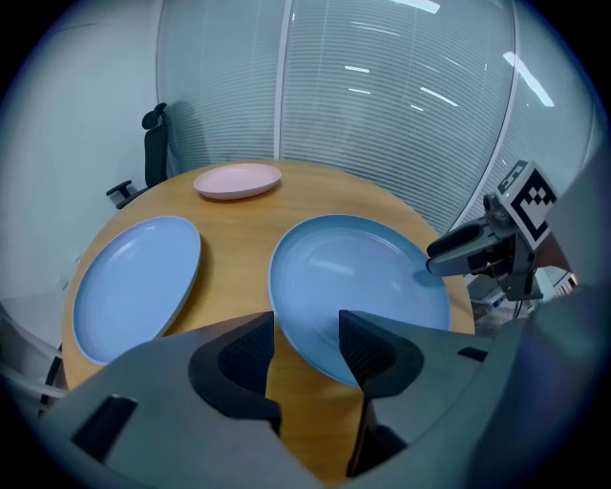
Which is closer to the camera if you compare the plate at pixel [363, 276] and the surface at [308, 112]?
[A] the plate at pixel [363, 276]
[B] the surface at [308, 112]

[A]

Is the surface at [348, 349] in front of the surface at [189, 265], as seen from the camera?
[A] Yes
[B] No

[A]

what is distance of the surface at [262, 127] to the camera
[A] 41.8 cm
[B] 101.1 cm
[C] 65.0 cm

[C]

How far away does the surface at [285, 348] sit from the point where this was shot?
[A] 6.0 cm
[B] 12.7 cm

[B]

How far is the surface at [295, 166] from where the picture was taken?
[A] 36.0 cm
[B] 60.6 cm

[B]

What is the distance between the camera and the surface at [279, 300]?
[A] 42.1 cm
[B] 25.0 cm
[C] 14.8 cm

[C]

